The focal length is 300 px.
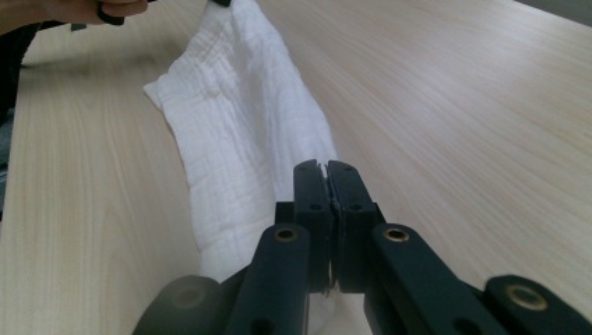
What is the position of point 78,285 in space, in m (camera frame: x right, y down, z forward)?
(-0.135, 0.074, 0.187)

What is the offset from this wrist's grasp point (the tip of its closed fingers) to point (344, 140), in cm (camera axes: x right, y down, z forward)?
(3.2, -2.9, 14.2)

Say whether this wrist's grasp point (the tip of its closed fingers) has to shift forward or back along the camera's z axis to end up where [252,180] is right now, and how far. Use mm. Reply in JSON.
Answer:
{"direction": "forward", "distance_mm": 110}

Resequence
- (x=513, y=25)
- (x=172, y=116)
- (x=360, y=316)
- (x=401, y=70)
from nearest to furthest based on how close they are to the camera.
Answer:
(x=360, y=316) < (x=172, y=116) < (x=401, y=70) < (x=513, y=25)

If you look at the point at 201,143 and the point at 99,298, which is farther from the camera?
the point at 201,143

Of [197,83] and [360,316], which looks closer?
[360,316]

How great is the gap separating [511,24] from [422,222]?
317mm

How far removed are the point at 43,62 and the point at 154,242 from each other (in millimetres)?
333

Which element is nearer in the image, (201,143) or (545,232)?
(545,232)

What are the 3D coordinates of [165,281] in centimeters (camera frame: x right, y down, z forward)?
(-8.0, 7.0, 18.5)

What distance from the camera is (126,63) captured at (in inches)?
14.27

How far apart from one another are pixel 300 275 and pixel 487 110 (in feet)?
0.91

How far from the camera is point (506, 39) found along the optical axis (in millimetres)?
341

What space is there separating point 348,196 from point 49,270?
21.5 cm

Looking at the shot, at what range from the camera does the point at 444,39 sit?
1.139 feet

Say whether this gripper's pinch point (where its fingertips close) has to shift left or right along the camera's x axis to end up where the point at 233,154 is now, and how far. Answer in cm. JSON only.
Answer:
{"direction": "left", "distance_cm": 5.7}

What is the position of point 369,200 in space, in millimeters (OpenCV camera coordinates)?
(20, 9, 82)

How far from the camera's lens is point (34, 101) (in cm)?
32.2

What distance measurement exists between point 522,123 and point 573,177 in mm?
59

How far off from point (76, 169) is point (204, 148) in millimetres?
110

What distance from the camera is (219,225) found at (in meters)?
0.20

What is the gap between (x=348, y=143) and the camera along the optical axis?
252 millimetres

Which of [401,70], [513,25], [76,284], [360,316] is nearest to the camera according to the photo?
[360,316]

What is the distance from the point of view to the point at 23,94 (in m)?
0.33

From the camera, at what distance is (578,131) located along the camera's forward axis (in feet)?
0.80

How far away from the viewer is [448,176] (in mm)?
223

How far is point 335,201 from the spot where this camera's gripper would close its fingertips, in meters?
0.03
